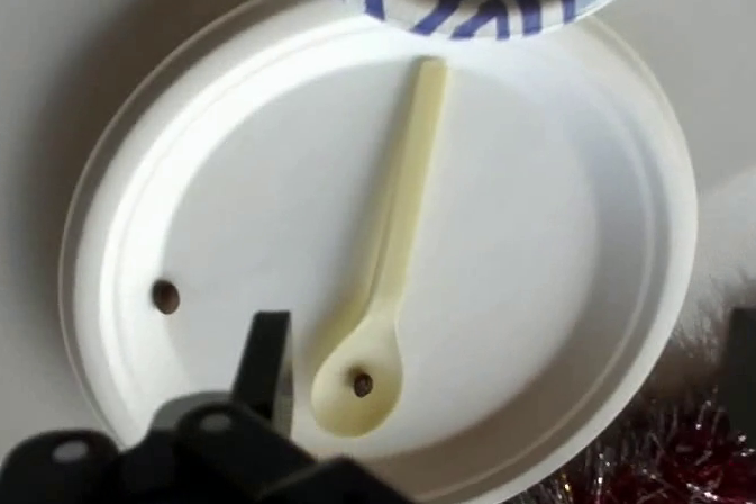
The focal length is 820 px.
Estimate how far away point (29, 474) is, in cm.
10.4
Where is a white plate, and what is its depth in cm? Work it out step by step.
Location: (229, 180)
Endpoints: (85, 172), (679, 305)
Span in pixels = √((679 - 85)² + (305 - 172)²) = 609 px
Real span ≈ 21.4 cm
Distance from the camera = focal length · real span / span in pixels = 820 · 21.4 / 609 = 28.8 cm
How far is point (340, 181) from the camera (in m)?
0.28
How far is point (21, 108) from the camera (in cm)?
25.0
